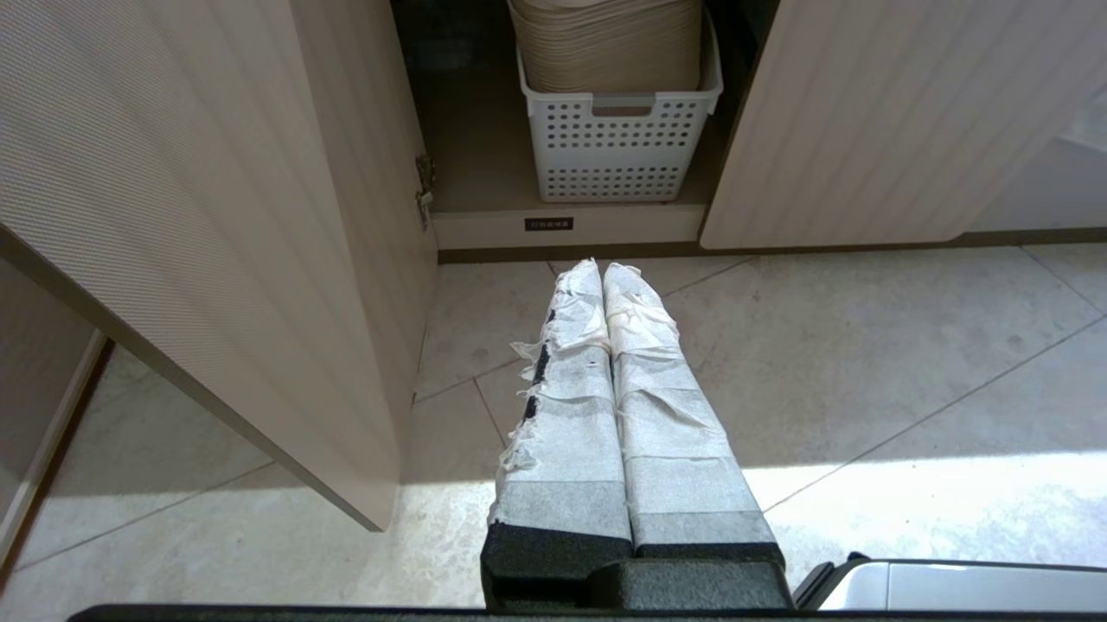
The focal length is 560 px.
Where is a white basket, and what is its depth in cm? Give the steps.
Position in the image: (612, 141)
Endpoints: (531, 136), (715, 104)
Apparent span = sqrt((715 - 531)^2 + (136 - 104)^2) = 187 px
Actual span: about 24.7 cm
Distance = focal length * actual span / apparent span = 560 * 24.7 / 187 = 74.0 cm
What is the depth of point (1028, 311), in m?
0.864
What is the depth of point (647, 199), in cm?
88.3
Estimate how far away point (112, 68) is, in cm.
22.6
